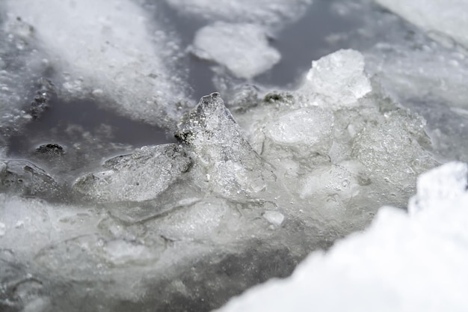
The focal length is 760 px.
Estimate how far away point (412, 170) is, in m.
1.139
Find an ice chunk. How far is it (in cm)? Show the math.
Location: (136, 175)
Endpoints: (78, 191), (188, 158)
Apparent size = √((188 − 78)² + (191 − 158)²) = 115 px
Real size ≈ 16.4 cm
Distance from the camera = focal length × real size / apparent size = 760 × 16.4 / 115 = 108.4 cm
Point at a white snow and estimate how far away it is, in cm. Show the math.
Location: (236, 48)
Endpoints: (195, 37), (279, 60)
Apparent size = √((279 − 195)² + (60 − 37)²) = 87 px
Real size ≈ 15.6 cm
Distance from the camera = focal length × real size / apparent size = 760 × 15.6 / 87 = 136.3 cm
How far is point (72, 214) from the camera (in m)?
1.037
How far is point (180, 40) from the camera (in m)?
1.361
